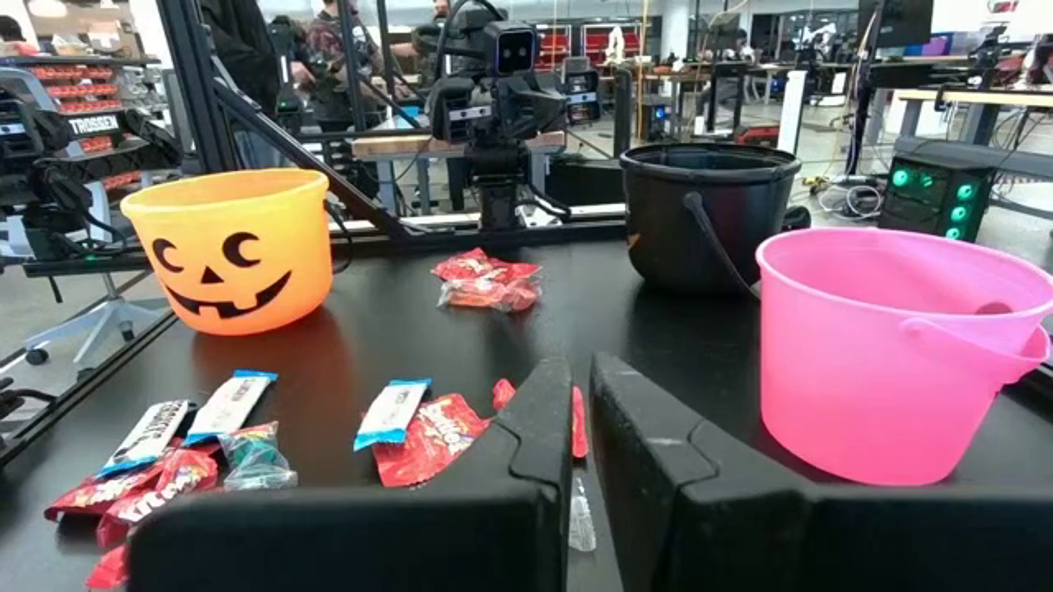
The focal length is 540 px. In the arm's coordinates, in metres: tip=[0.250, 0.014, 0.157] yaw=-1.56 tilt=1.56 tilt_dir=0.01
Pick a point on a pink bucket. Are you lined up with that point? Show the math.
Pink bucket: at (918, 360)
Spot straight below the gripper: below the picture
Error right in the picture ≈ 0.177 m
Error up in the picture ≈ 0.132 m
Picture right, in the arm's axes = (cos(yaw), sin(yaw)) = (cos(-1.56), sin(-1.56)) = (0.011, -1.000)
Picture up, in the arm's axes = (-sin(yaw), cos(yaw)) = (1.000, 0.011)
Move = error right × picture right + error up × picture up = 0.177 × (0.011, -1.000) + 0.132 × (1.000, 0.011) = (0.134, -0.176) m
Target = tip + move = (0.250, 0.014) + (0.134, -0.176) = (0.384, -0.162) m
Distance to move = √(0.134² + (-0.176)²) = 0.221 m
Lined up (within 0.02 m)? 0.221 ≥ 0.02, so no
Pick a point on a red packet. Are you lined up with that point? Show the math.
Red packet: at (448, 426)
Spot straight below the gripper: below the picture
Error right in the picture ≈ -0.068 m
Error up in the picture ≈ 0.208 m
Picture right, in the arm's axes = (cos(yaw), sin(yaw)) = (cos(-1.56), sin(-1.56)) = (0.011, -1.000)
Picture up, in the arm's axes = (-sin(yaw), cos(yaw)) = (1.000, 0.011)
Move = error right × picture right + error up × picture up = -0.068 × (0.011, -1.000) + 0.208 × (1.000, 0.011) = (0.207, 0.070) m
Target = tip + move = (0.250, 0.014) + (0.207, 0.070) = (0.457, 0.084) m
Distance to move = √(0.207² + 0.070²) = 0.219 m
Lined up (within 0.02 m)? 0.219 ≥ 0.02, so no
